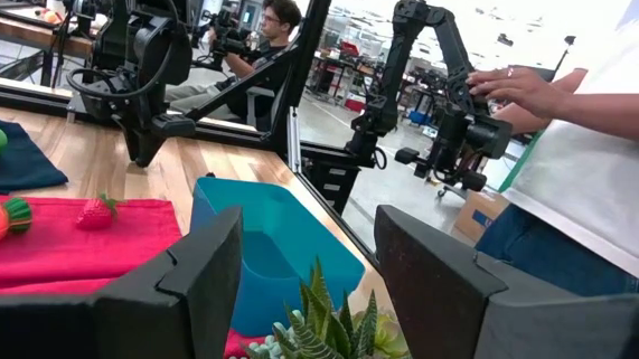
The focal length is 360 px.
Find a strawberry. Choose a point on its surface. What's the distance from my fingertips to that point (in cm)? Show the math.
Where the fingertips would meet: pixel (316, 224), depth: about 11.0 cm
Strawberry: pixel (97, 215), depth: about 38.8 cm
Ahead = object depth - fingertip depth = 38.8 - 11.0 = 27.8 cm
Right of the fingertips: about -20.9 cm
Down from the fingertips: about 3.9 cm
Distance = sqrt(ahead^2 + right^2 + down^2) = sqrt(27.8^2 + (-20.9)^2 + 3.9^2) = 35.0 cm
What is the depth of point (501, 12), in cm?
369.5
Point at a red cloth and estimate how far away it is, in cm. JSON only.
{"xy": [60, 258], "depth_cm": 32.8}
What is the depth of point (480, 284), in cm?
6.2
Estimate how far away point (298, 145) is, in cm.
79.4
